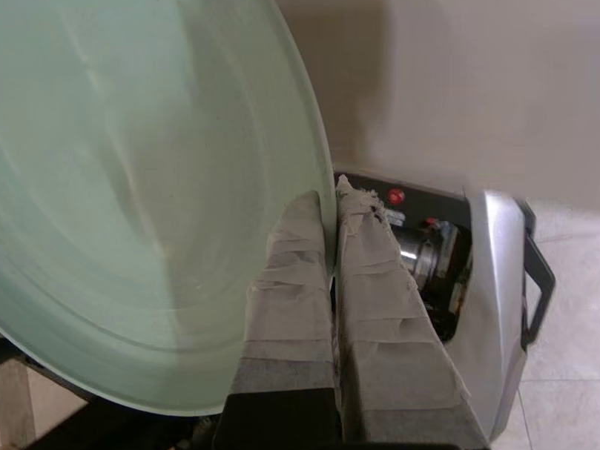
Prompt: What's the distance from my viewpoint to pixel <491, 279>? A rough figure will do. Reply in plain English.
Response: Estimated at 33 inches.

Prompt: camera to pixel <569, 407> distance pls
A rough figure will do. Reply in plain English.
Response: Around 42 inches.

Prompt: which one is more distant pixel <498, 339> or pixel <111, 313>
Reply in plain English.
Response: pixel <498, 339>

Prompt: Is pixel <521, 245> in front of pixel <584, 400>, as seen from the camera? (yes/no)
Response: yes

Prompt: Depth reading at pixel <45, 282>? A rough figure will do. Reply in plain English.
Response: The camera is 9 inches from pixel <45, 282>.

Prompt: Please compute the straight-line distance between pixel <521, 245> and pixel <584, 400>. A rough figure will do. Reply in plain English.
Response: Looks like 19 inches.

